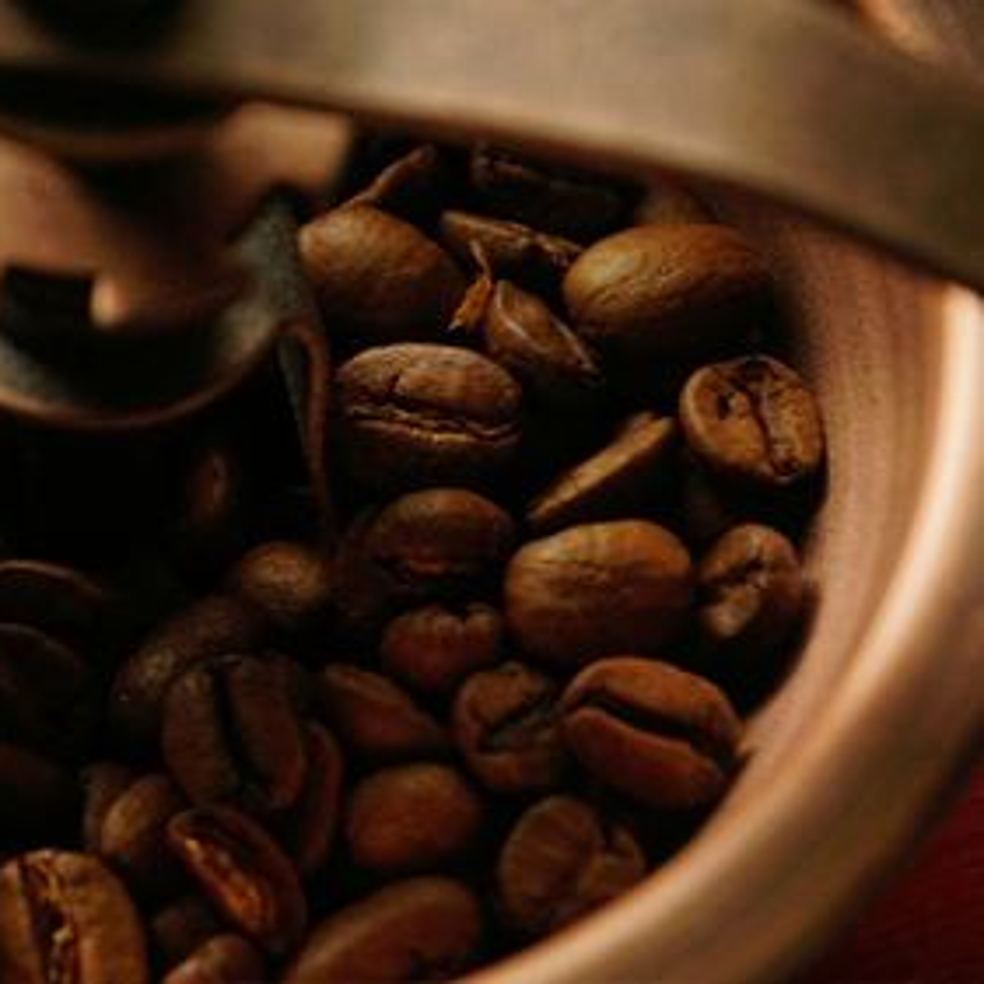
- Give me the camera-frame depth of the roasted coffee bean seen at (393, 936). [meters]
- It's roughly 0.188 m from the lens.
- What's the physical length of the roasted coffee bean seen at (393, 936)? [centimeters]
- Roughly 1.1 cm.
